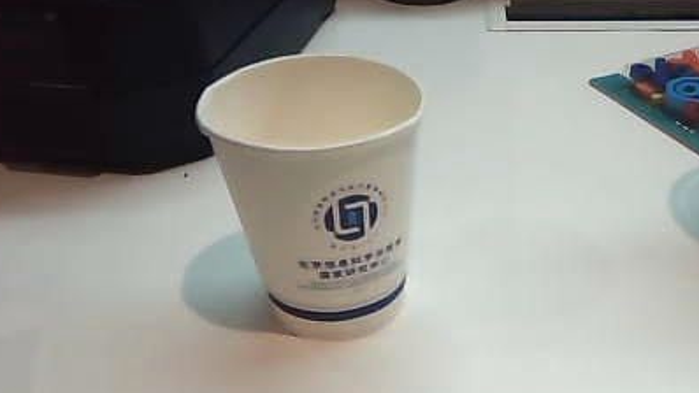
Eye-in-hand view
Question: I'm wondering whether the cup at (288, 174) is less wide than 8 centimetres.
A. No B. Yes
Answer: B.

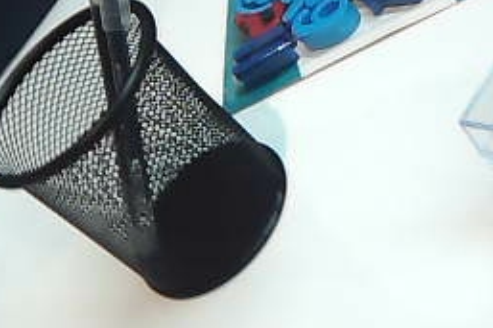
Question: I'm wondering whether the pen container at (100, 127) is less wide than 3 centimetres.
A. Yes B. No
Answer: B.

